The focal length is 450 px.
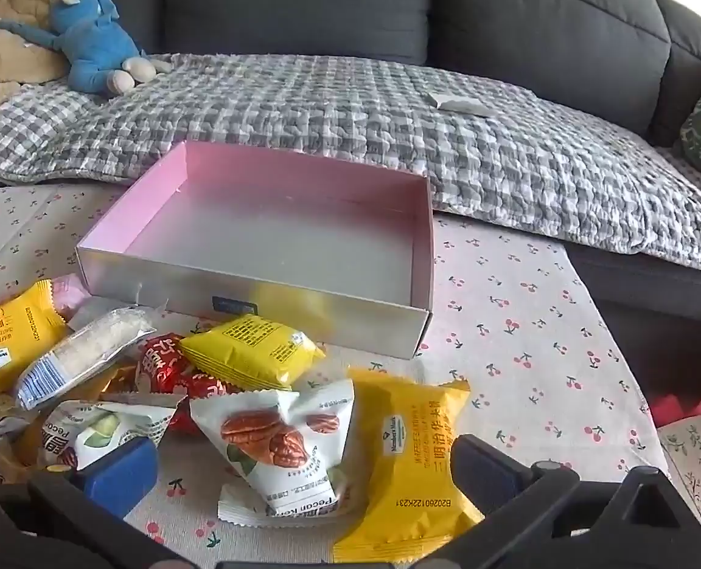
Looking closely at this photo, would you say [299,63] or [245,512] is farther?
[299,63]

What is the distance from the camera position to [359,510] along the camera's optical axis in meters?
0.20

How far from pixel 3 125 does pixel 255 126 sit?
428 millimetres

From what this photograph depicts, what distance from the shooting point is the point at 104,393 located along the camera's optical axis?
22.8 centimetres

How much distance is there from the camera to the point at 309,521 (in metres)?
0.20

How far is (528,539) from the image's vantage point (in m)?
0.06

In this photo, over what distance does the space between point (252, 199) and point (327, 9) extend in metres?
0.61

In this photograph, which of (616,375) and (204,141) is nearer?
(616,375)

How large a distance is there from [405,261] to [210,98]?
30.4cm

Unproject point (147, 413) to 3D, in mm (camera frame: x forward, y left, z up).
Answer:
(186, 92, -58)

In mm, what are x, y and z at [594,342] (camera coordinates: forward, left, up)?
(291, -176, -37)

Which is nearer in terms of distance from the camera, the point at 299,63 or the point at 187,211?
the point at 187,211

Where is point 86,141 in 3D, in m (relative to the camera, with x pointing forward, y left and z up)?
(0.450, 0.303, 0.178)

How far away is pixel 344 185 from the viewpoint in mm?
419

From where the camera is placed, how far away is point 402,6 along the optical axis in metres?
0.80

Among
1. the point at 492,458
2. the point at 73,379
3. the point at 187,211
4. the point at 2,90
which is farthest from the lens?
the point at 2,90

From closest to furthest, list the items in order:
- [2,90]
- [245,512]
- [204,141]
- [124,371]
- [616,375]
1. [245,512]
2. [124,371]
3. [616,375]
4. [204,141]
5. [2,90]

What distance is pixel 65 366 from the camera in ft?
0.73

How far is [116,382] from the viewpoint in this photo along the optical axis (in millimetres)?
240

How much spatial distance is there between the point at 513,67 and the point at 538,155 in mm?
537

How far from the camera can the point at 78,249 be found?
27.5 cm

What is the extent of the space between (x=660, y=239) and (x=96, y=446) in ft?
2.15

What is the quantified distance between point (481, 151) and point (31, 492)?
465 millimetres
